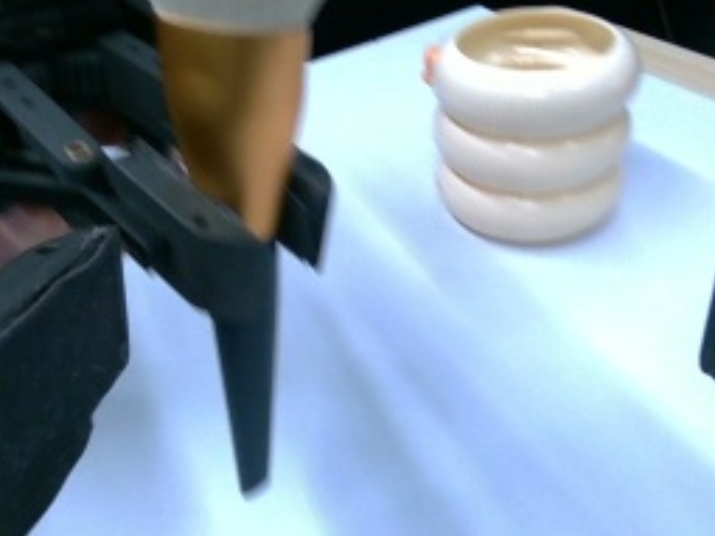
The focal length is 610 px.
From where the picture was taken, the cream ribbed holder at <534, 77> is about 27.1 centimetres away.
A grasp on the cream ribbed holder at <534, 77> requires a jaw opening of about 9.5 centimetres.
